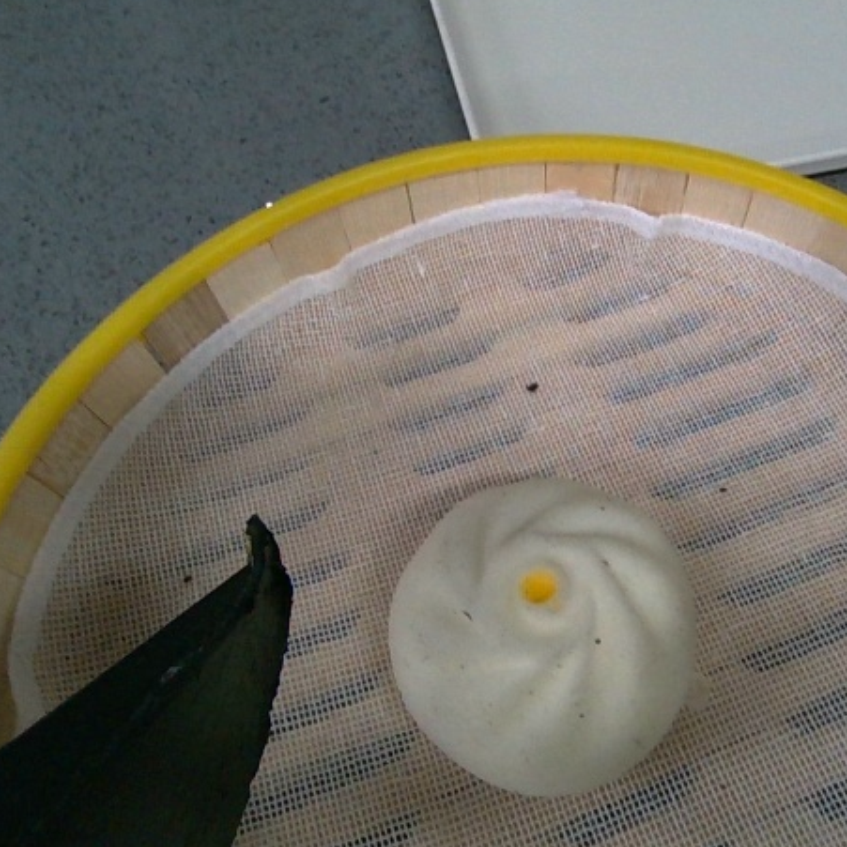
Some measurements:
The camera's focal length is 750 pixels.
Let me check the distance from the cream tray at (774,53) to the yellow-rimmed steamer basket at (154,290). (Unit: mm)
264 mm
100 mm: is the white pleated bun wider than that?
no
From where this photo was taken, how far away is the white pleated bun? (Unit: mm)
122 mm
